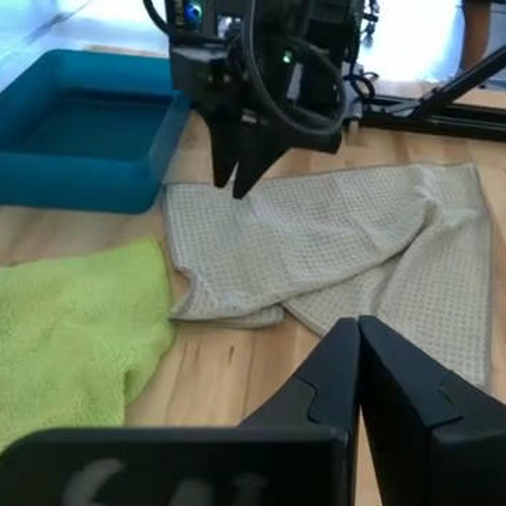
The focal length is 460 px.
### Would the gripper's fingertips need to travel more than 18 centimeters in a straight line to reach the lime green towel located at (9, 352)? Write 1 for yes and 0 for no.
1

### The cloth located at (350, 243) stays where it is. Does the lime green towel located at (9, 352) need to be moved left or right to reach it?
right

### In this photo, which way must the lime green towel located at (9, 352) travel vertically to reach the cloth located at (350, 243): up or down?
up

